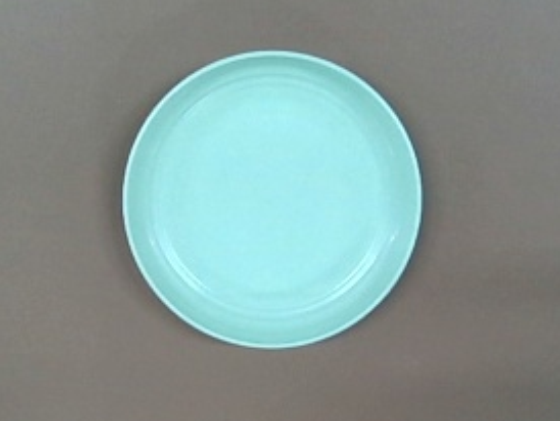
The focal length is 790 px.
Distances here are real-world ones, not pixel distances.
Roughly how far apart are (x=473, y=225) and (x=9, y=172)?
12.73 inches

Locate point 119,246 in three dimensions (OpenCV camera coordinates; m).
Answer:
(-0.113, 0.026, 0.558)

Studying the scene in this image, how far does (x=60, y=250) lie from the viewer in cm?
55.7

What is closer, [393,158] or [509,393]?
[393,158]

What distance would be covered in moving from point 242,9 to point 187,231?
0.150 m

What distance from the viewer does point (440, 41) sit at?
54.0 centimetres

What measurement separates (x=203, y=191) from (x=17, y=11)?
16.6 cm

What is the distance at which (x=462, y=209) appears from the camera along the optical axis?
1.834 feet

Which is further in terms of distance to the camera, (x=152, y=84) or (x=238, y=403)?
(x=238, y=403)

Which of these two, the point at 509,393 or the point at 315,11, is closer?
the point at 315,11

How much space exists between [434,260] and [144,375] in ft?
0.744

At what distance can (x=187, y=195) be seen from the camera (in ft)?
1.798

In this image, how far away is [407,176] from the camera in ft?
1.751

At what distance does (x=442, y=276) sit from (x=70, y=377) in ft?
0.924

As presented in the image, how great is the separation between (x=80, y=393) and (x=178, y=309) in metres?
0.109

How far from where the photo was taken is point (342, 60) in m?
0.541

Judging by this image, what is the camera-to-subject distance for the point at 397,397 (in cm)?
58.1

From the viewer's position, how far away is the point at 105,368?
572mm

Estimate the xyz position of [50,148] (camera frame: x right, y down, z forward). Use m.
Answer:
(-0.156, -0.041, 0.545)

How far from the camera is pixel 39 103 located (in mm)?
540

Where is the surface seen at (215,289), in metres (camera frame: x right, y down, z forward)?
(-0.046, 0.056, 0.558)
